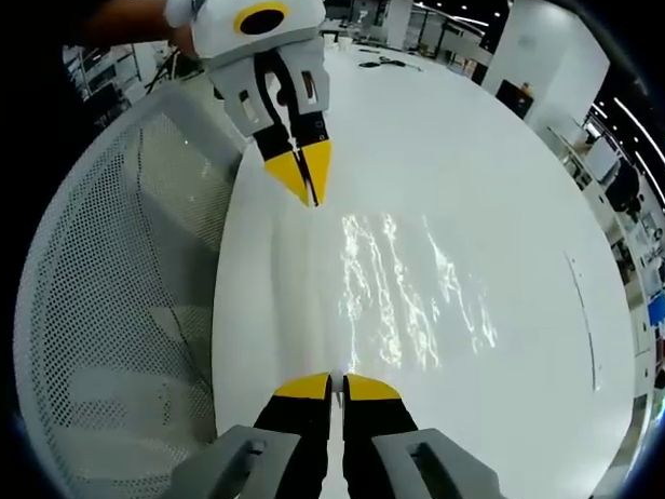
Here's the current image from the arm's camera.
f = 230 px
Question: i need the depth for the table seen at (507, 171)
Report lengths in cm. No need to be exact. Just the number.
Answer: 36

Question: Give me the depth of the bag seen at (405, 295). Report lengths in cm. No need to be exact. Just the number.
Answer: 20

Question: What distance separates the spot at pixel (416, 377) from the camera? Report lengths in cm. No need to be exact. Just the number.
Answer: 17

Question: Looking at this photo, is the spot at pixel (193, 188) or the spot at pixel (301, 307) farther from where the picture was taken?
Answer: spot at pixel (193, 188)

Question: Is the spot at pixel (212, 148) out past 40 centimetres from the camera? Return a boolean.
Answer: False

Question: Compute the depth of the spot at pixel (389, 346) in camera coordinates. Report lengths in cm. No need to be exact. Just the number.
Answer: 18

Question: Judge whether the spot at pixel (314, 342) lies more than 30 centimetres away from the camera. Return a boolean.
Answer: False

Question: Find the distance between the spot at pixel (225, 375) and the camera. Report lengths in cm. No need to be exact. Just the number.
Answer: 15

